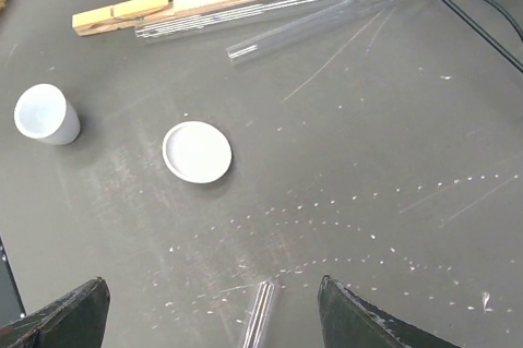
A curtain is raised over the photo from its bottom edge. Which of the white lid or the wooden clamp gets covered first? Answer: the white lid
If the photo were a map with north at the top, would the white lid be north of the wooden clamp? Answer: no
